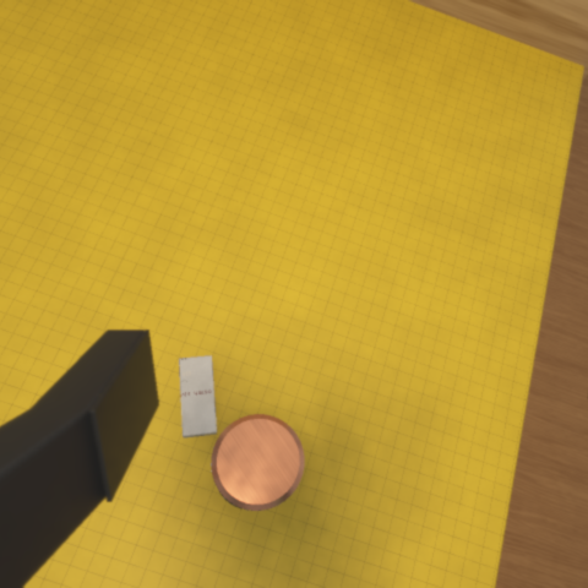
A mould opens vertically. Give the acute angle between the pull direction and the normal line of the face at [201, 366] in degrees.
0
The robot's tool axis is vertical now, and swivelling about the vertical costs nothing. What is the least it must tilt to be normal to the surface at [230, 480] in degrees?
0
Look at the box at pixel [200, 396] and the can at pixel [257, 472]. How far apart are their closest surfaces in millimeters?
12
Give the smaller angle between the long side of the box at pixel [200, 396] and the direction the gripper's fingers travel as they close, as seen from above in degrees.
83
